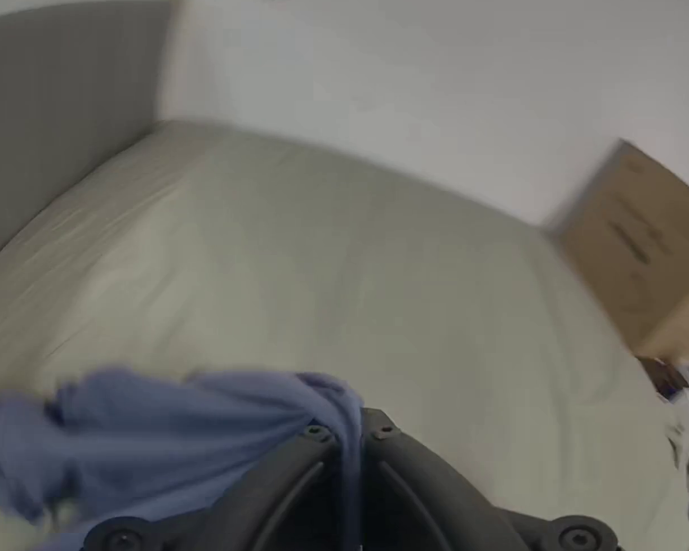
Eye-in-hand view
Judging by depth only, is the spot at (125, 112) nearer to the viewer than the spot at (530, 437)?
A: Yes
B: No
B
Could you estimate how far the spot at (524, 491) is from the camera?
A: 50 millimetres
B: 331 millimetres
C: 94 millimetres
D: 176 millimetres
B
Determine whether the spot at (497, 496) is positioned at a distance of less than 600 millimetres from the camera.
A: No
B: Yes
B
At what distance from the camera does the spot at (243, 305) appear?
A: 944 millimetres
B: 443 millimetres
B
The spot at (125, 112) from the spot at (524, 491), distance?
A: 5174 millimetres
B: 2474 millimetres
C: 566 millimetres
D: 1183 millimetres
D
